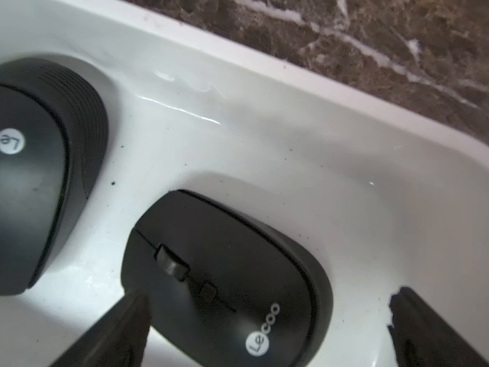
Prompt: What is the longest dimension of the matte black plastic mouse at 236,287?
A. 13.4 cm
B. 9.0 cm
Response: B

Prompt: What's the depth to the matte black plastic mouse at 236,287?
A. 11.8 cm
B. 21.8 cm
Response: A

